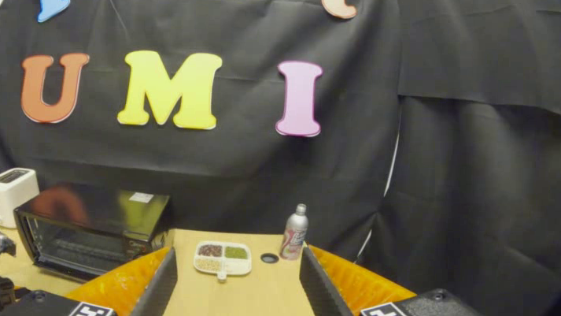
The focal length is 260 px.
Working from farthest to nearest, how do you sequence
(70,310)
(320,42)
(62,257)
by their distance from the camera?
(320,42)
(62,257)
(70,310)

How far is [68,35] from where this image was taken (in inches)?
21.29

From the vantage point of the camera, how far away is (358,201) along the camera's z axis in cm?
96.5

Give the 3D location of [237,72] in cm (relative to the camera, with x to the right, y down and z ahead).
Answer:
(-13.6, -32.1, 78.8)

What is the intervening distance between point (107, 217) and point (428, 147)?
964mm

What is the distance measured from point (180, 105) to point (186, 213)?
1.386ft

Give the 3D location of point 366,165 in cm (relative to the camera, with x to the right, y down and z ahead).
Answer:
(33.6, 3.2, 94.2)

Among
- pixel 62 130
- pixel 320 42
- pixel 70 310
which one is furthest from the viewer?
pixel 320 42

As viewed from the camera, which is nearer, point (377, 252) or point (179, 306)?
point (179, 306)

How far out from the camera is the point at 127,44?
2.202ft

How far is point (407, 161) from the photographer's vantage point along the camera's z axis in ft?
2.887

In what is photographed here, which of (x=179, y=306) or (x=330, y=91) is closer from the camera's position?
(x=179, y=306)

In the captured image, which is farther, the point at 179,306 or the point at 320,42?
the point at 320,42

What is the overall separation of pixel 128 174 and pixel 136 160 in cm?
6.4

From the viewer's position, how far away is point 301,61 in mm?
831

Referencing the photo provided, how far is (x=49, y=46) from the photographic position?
0.507m

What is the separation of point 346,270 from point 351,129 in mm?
845

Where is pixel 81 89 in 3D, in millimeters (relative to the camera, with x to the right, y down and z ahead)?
(-646, -263, 612)

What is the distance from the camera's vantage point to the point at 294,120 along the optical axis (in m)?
0.845

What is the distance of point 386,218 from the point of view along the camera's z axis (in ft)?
3.097

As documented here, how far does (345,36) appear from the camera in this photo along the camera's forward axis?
2.783 ft

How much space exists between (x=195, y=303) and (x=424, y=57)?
115.0 cm

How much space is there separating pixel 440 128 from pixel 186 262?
914mm
